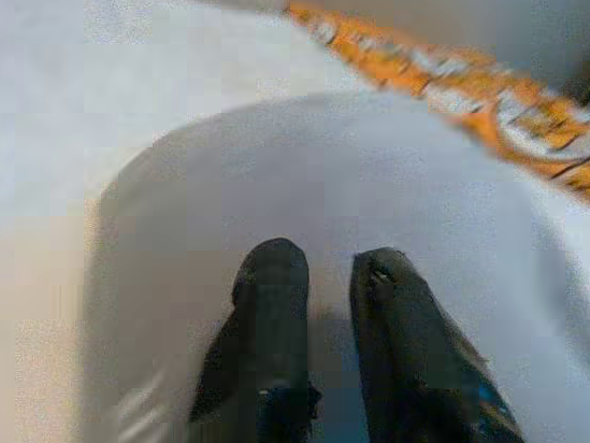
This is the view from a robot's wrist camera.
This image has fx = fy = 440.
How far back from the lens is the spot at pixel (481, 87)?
Approximately 87.8 centimetres.

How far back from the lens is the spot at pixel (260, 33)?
Approximately 79.0 centimetres.

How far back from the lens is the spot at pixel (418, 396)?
Approximately 6.2 centimetres.

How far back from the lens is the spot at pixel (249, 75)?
Approximately 60.7 centimetres.

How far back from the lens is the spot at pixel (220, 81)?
Approximately 55.5 centimetres.

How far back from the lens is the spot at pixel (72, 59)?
Approximately 47.9 centimetres.

